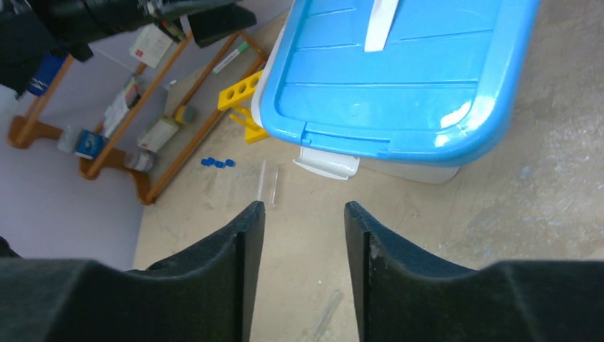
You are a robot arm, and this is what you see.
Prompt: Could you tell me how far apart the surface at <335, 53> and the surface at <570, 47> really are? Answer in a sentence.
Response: Measured point to point, the surface at <335, 53> and the surface at <570, 47> are 0.282m apart.

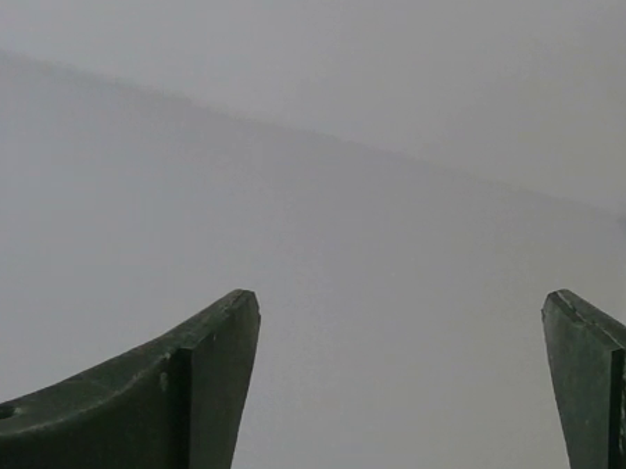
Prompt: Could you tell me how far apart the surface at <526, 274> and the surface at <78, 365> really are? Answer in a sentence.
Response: Measured point to point, the surface at <526, 274> and the surface at <78, 365> are 0.438m apart.

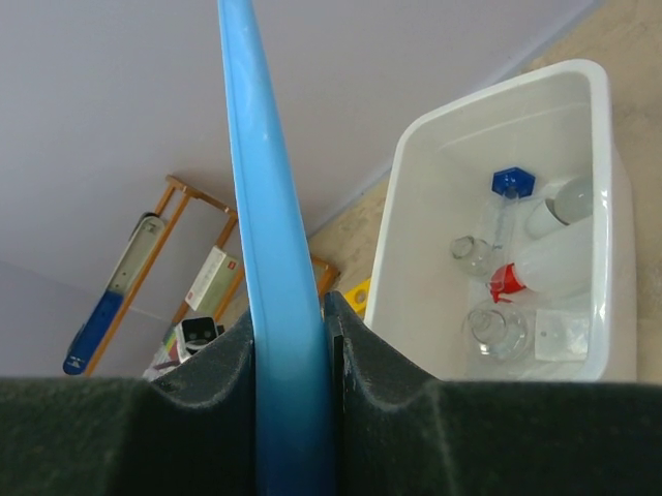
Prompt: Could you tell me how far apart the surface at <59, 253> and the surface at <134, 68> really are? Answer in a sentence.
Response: Measured point to point, the surface at <59, 253> and the surface at <134, 68> are 0.440m apart.

